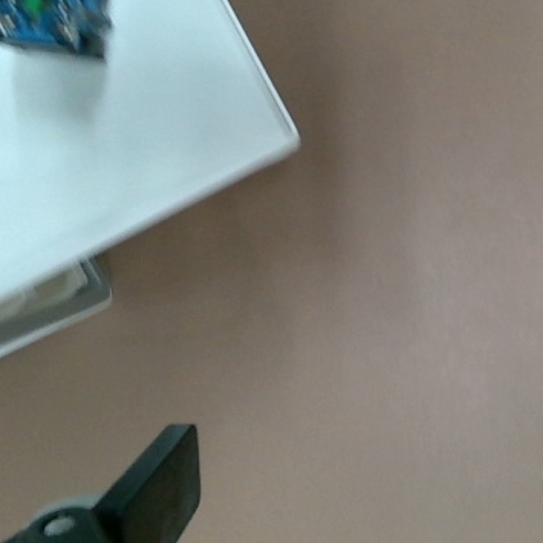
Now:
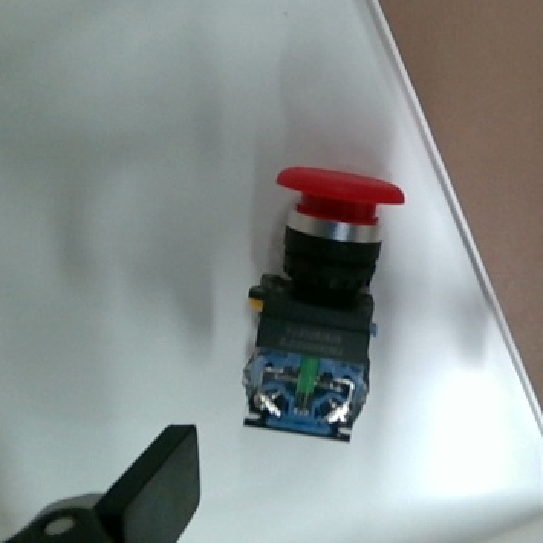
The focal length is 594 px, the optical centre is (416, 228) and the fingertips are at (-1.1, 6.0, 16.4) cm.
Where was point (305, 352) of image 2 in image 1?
out of view
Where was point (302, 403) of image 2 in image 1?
[30, 21]
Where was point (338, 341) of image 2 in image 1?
out of view
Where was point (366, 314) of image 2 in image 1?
out of view
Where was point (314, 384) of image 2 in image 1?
[39, 5]
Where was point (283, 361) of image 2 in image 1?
out of view
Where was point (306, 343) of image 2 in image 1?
out of view
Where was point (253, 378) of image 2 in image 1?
out of view
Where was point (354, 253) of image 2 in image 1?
out of view
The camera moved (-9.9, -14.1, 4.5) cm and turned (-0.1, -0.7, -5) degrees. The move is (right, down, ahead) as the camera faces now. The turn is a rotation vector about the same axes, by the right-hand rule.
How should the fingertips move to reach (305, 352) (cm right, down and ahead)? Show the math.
Same point in image 1: out of view, so can't triangulate
Depth by eye ≈ 17.0 cm
Right of the camera = (x - centre x) · depth / focal length = (305 - 416) · 17.0 / 594 = -3.2 cm
Down from the camera = (y - centre y) · depth / focal length = (352 - 228) · 17.0 / 594 = 3.5 cm
From the fingertips = (right, down, depth) - fingertips = (-3.2, 3.5, 17.0) - (-1.1, 6.0, 16.4) = (-2.1, -2.5, 0.6) cm
Between the fingers? no
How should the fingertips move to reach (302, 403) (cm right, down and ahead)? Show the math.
Same point in image 1: (30, 21)
Lens distortion: small
Without the rotation = (30, 21) rotated by (0.1, 0.7, 5) degrees = (59, -11)
Parallax in y = -11 - 403 = -414 px
Pixels from centre = -11 - 228 = -239 px
Depth = (focal length · move down - pixels from centre · move ahead) / parallax = (594 · (-14.1) - (-239) · 4.5) / (-414) = (-8375.4 - (-1075.5)) / (-414) = -7299.9 / (-414) = 17.6 cm
Right of the camera = (x - centre x) · depth / focal length = (302 - 416) · 17.6 / 594 = -3.4 cm
Down from the camera = (y - centre y) · depth / focal length = (403 - 228) · 17.6 / 594 = 5.2 cm
From the fingertips = (right, down, depth) - fingertips = (-3.4, 5.2, 17.6) - (-1.1, 6.0, 16.4) = (-2.3, -0.8, 1.2) cm
Between the fingers? maybe
